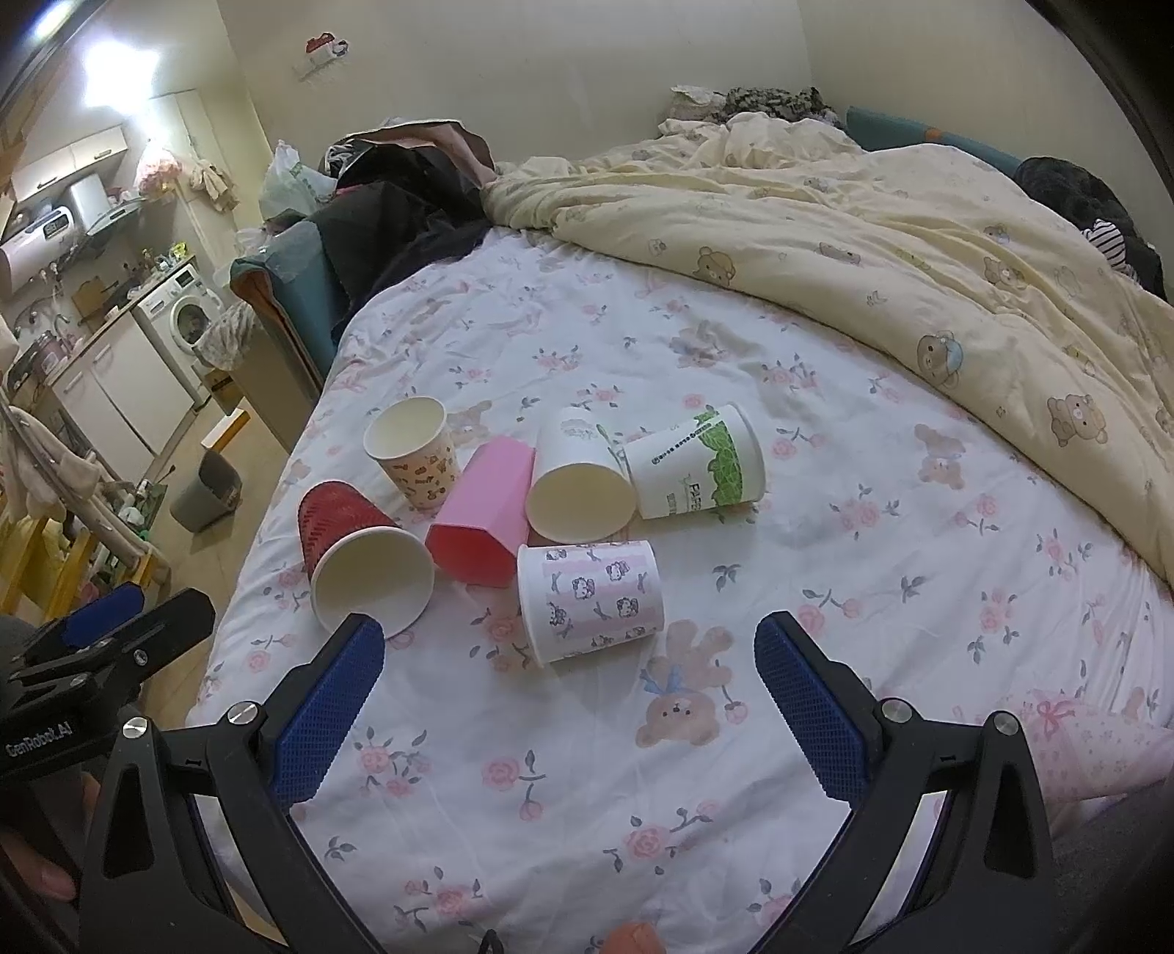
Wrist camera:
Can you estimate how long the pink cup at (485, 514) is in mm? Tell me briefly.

Estimated 109 millimeters.

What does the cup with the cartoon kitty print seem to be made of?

Paper

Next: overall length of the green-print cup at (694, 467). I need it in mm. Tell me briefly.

It's about 82 millimeters long.

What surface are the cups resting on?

A bed with a floral, bear-print sheet

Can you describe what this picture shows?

Six cups, most of them lying on their sides, are grouped together in front of a black gripper with blue pads, with a rumpled duvet and a small kitchen area in the background.

